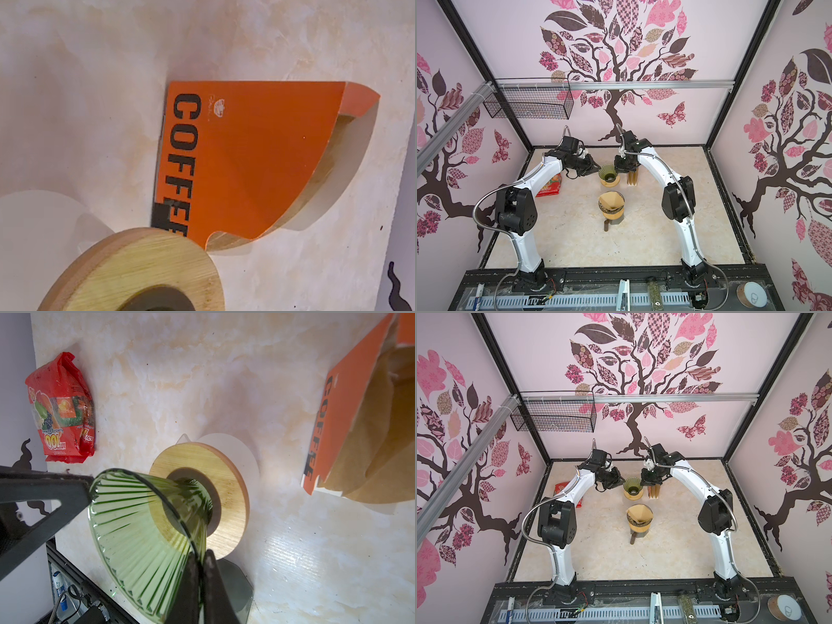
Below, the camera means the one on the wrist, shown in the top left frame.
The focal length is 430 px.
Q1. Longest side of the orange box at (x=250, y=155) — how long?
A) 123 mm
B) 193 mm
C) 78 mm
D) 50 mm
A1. A) 123 mm

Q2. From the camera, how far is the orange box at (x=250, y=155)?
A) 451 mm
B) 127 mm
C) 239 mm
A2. C) 239 mm

